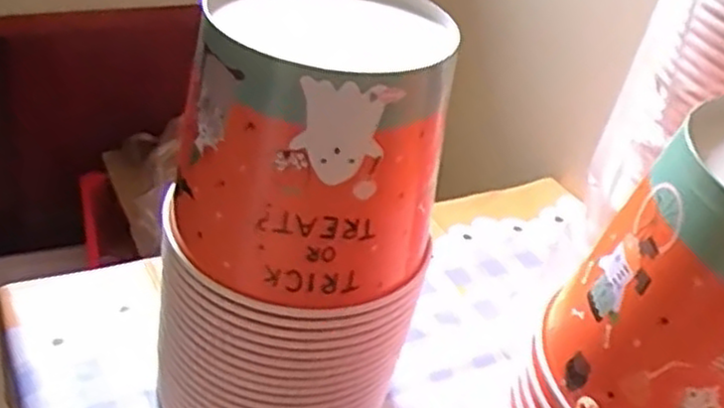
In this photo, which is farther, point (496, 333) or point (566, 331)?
point (496, 333)

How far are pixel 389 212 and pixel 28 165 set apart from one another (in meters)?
0.903

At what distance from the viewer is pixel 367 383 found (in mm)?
453

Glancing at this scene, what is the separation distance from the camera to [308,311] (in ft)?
1.312

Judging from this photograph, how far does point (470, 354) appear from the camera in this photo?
61.4cm

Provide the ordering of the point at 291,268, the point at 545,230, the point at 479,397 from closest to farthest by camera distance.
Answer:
the point at 291,268 < the point at 479,397 < the point at 545,230

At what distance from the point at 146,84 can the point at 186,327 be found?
667 mm

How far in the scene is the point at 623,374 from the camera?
35.2 centimetres

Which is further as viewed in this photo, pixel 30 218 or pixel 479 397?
pixel 30 218

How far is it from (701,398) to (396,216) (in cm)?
15.8

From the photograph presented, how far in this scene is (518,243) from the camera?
748mm

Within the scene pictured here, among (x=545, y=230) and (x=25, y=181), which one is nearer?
(x=545, y=230)

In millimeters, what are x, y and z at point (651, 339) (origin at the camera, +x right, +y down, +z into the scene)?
(126, 59, 340)

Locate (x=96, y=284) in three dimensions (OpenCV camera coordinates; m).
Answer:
(-0.208, 0.063, 0.578)

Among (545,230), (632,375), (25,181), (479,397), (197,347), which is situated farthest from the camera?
(25,181)

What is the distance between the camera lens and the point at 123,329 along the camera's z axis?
0.545 metres

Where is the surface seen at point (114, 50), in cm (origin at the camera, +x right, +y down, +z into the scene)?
(-31.6, -19.7, 94.4)

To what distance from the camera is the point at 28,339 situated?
0.525 metres

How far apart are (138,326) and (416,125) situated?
0.968 feet

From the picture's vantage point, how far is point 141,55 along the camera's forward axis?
0.971 m

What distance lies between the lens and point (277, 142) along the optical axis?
0.353 m

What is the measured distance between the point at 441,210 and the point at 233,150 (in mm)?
413

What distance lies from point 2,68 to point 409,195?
2.486ft
